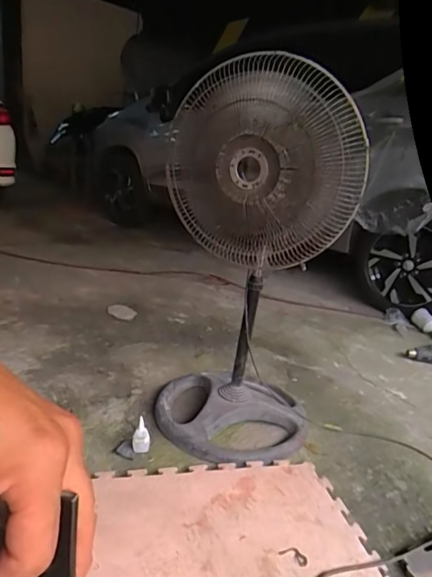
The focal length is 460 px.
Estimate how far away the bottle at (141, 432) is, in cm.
128.3
